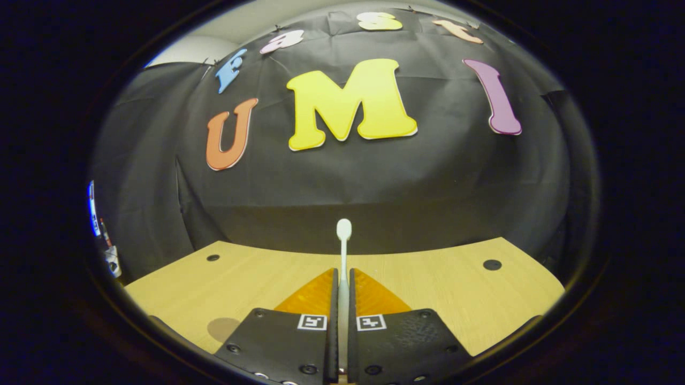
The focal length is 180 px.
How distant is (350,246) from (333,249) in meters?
0.053

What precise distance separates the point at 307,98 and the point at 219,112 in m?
0.431

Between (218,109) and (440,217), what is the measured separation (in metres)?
0.931

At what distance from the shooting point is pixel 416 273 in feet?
1.091

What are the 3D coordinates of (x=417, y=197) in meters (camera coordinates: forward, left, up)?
(0.382, -0.174, 0.000)

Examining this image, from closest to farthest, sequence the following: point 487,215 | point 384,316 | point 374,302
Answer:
point 384,316
point 374,302
point 487,215

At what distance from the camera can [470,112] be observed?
294 millimetres

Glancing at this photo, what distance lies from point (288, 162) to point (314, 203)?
15.2 cm

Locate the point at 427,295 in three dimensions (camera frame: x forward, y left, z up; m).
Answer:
(0.250, -0.161, -0.218)

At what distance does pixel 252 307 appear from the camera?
0.238 metres

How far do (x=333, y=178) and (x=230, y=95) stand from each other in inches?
24.35

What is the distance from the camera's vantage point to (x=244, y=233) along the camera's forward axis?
0.517 meters

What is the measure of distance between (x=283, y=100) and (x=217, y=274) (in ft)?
2.072

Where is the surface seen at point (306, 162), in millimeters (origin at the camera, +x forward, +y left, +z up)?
(437, 101, 103)

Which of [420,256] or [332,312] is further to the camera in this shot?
[420,256]

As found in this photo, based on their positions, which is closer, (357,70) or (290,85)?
(357,70)

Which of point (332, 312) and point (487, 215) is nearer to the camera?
point (332, 312)

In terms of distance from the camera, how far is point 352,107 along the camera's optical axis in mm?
389

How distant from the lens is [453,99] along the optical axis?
11.98 inches

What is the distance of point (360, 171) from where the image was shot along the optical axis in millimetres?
405

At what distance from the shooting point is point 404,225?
1.337ft

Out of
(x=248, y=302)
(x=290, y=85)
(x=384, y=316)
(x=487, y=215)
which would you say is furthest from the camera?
(x=290, y=85)

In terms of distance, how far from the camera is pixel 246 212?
1.623 feet
